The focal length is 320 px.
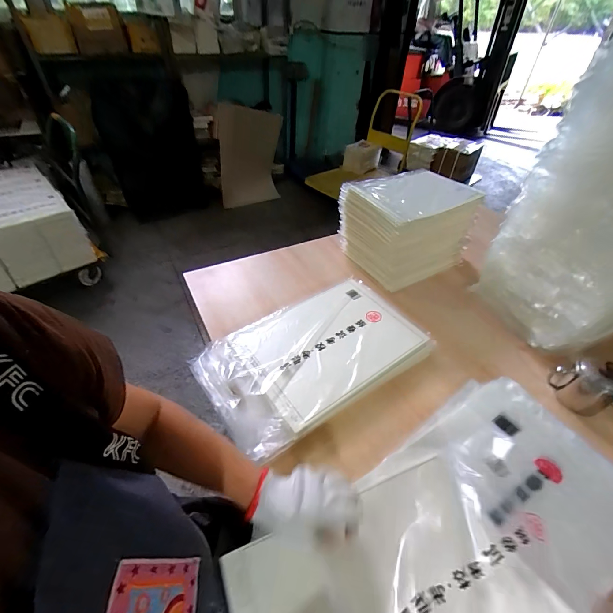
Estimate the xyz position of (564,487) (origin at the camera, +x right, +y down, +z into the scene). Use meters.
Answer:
(0.417, 0.292, 0.516)

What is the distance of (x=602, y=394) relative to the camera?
1.994 ft

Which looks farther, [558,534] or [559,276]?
[559,276]

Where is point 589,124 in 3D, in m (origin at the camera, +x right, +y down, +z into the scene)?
(0.460, -0.295, 0.518)

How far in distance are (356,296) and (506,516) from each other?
516mm

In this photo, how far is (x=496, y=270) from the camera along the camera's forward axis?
80.1cm

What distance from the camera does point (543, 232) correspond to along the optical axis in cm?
65.1

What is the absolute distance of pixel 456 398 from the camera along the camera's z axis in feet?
2.163

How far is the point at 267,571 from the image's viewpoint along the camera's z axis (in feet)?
1.329

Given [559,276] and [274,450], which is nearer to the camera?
[274,450]

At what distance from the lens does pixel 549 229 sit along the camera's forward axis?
0.636 metres

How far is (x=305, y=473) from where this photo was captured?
456 mm

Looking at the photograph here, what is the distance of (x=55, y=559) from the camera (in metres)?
0.185

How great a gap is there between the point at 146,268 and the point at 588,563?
2491mm

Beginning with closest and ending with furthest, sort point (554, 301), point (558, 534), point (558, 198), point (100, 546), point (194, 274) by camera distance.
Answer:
point (100, 546) → point (558, 534) → point (558, 198) → point (554, 301) → point (194, 274)

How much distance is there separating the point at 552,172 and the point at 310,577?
2.515ft

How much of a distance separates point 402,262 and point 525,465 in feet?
1.703

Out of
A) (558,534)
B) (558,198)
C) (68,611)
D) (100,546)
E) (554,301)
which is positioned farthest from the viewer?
(554,301)

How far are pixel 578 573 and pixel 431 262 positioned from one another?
2.328 ft

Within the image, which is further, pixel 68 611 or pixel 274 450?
pixel 274 450

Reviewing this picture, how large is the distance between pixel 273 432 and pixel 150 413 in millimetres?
220

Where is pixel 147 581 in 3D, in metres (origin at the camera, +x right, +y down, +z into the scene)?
(-0.115, 0.197, 0.229)

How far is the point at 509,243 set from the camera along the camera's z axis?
28.98 inches
